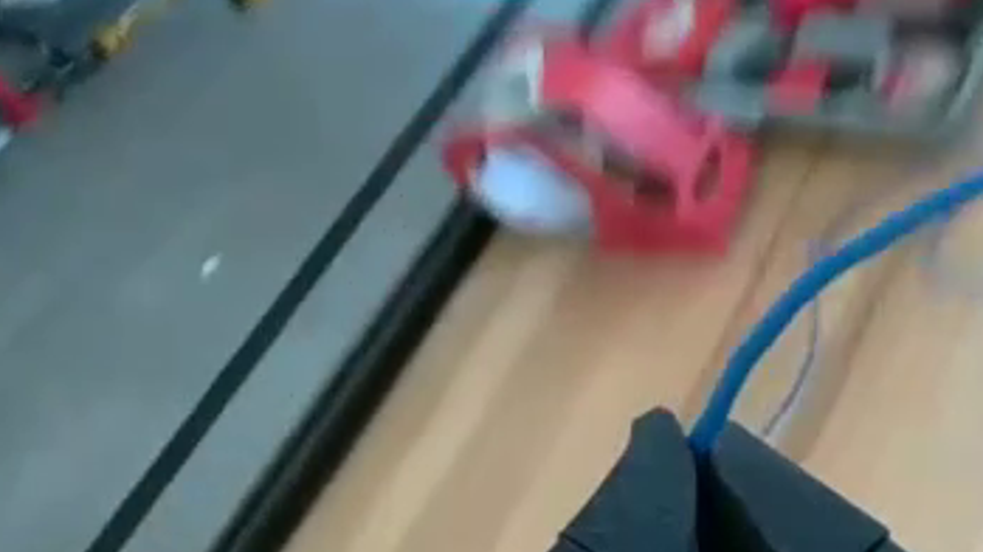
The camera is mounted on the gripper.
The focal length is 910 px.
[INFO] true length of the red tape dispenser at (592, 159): 11.8 cm
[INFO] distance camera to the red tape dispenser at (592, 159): 38.5 cm
